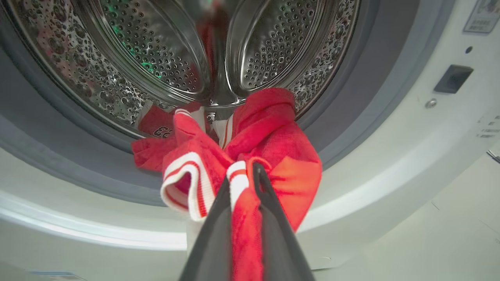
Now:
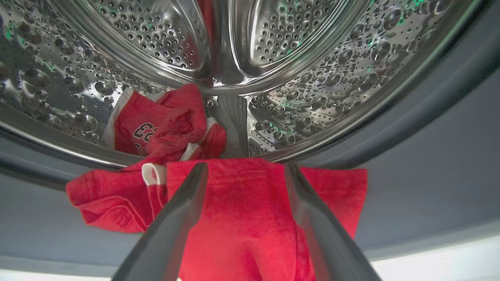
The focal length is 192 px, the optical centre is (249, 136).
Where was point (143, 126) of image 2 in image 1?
[161, 128]
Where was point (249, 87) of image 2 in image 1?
[239, 105]
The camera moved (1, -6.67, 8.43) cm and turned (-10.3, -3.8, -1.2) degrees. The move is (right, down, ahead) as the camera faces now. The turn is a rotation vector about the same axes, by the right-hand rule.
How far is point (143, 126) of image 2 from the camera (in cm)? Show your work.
Same point in image 1: (161, 128)
Lens distortion: small
Corrected for the turn = (161, 128) rotated by (10.3, 3.8, 1.2) degrees = (175, 92)
Shift in y = 92 − 126 = -34 px
Pixels from centre = 92 − 136 = -44 px
Depth = (focal length × move down − pixels from centre × move ahead) / shift = (192 × (-6.67) − (-44) × 8.43) / (-34) = (-1280.64 − (-370.92)) / (-34) = -909.72 / (-34) = 26.8 cm
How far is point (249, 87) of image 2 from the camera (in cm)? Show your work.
Same point in image 1: (239, 105)
Lens distortion: small
Corrected for the turn = (239, 105) rotated by (10.3, 3.8, 1.2) degrees = (253, 68)
Shift in y = 68 − 87 = -19 px
Pixels from centre = 68 − 136 = -68 px
Depth = (focal length × move down − pixels from centre × move ahead) / shift = (192 × (-6.67) − (-68) × 8.43) / (-19) = (-1280.64 − (-573.24)) / (-19) = -707.4 / (-19) = 37.2 cm
